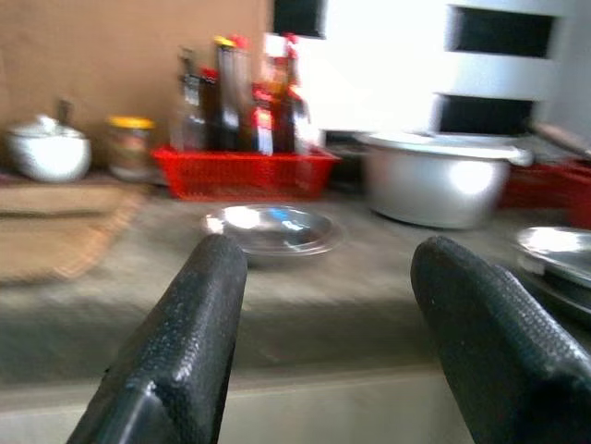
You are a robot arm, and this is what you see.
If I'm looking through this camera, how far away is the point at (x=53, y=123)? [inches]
28.2

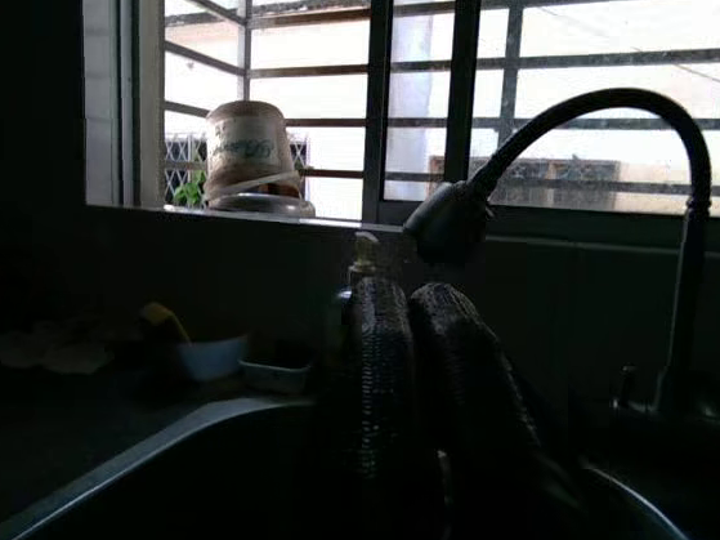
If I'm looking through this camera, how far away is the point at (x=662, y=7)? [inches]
23.3

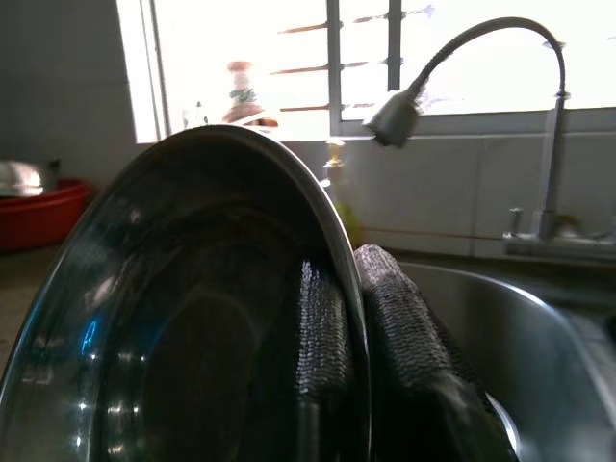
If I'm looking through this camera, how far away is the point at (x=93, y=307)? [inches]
7.0

